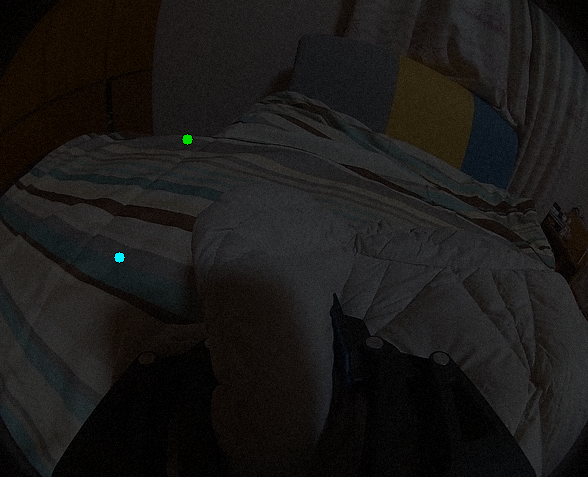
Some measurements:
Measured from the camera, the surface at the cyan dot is 149 mm away.
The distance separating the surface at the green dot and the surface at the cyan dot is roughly 250 mm.
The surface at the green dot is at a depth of 316 mm.
